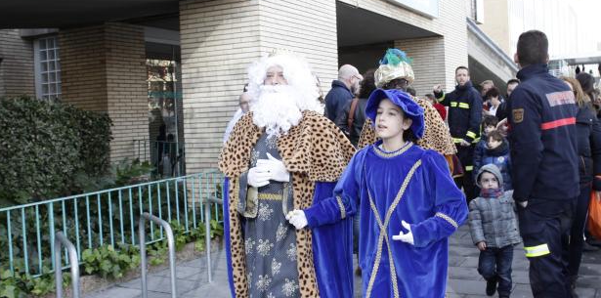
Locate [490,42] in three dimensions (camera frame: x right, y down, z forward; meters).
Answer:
(6.31, -3.54, 21.73)

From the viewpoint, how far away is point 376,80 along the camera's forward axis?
5.24 metres

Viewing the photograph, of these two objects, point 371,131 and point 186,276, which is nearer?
point 371,131

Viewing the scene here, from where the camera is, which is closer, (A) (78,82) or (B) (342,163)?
(B) (342,163)

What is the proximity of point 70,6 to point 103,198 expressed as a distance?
10.3 feet

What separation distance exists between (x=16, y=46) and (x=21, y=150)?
859 centimetres

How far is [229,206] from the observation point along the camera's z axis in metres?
3.82

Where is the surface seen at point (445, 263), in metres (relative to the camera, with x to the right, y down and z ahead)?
(0.74, 0.58, 3.34)

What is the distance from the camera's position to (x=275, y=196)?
3641 mm

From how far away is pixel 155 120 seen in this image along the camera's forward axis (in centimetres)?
1344

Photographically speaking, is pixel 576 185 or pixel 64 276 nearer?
pixel 576 185

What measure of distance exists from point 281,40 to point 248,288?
603 cm

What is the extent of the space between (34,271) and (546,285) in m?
4.42

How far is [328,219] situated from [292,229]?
0.85 feet

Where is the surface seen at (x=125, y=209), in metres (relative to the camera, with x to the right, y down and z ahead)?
(-1.91, 0.66, 7.25)

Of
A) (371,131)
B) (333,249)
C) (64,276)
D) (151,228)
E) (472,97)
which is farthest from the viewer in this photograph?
(472,97)

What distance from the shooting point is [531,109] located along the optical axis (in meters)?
3.88

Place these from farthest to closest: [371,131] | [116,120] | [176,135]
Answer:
[176,135]
[116,120]
[371,131]

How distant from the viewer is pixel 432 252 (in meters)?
3.29

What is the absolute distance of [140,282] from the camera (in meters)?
6.67

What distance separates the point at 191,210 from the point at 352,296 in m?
4.81

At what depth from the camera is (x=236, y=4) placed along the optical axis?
892 cm

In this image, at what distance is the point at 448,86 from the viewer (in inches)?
635
